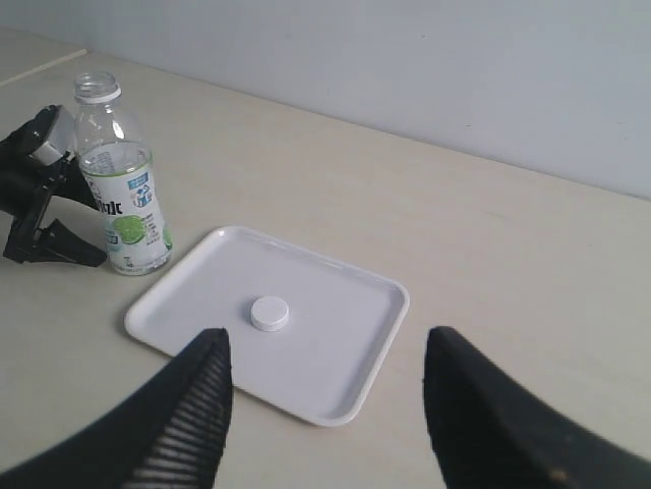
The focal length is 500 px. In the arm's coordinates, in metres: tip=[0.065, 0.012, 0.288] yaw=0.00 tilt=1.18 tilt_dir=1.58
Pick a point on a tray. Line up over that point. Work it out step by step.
Tray: pixel (347, 346)
Where the gripper would land: below the image
Gap right in the image ~ 0.027 m
Gap up in the image ~ 0.229 m
Image right, in the arm's axes = (cos(yaw), sin(yaw)) = (cos(0.00), sin(0.00)) = (1.000, 0.000)
Image up, in the arm's axes = (-sin(yaw), cos(yaw)) = (0.000, 1.000)
Move = gap right * image right + gap up * image up = 0.027 * (1.000, 0.000) + 0.229 * (0.000, 1.000) = (0.027, 0.229) m
Target = tip + move = (0.065, 0.012) + (0.027, 0.229) = (0.092, 0.241) m
Length of the move = sqrt(0.027**2 + 0.229**2) = 0.231 m
Lined up before moving (within 0.02 m)? 0.231 >= 0.02, so no
